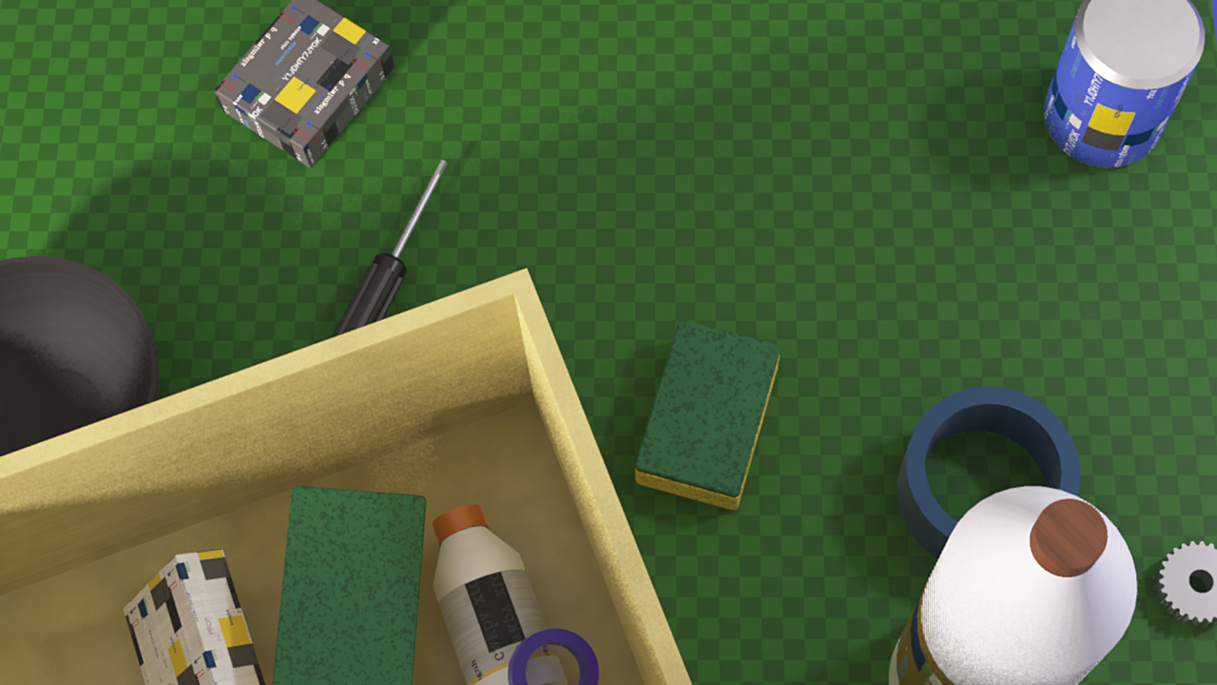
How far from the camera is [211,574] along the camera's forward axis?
108.4cm

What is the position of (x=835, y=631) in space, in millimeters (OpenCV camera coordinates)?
(129, 164, 1130)

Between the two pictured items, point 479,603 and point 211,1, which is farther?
point 211,1

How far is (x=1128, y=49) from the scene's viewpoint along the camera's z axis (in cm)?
113.4

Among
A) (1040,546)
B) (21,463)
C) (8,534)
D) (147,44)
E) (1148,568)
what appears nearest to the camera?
(1040,546)

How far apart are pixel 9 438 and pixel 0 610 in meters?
0.104

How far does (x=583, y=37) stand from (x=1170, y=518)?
47.0 cm

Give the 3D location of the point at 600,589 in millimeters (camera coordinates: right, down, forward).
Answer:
(-5, 142, 1140)

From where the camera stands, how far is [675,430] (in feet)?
3.746

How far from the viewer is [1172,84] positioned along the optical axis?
113.1cm

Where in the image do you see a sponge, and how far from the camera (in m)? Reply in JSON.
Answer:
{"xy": [707, 414], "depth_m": 1.145}

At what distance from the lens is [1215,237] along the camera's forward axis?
1210 mm

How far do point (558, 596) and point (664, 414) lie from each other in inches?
4.77

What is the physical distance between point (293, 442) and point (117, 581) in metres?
0.146

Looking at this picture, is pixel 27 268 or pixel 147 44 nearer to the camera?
pixel 27 268

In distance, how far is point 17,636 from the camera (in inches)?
44.88

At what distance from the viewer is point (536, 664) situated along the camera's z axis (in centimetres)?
107.7

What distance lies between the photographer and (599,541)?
3.499 ft
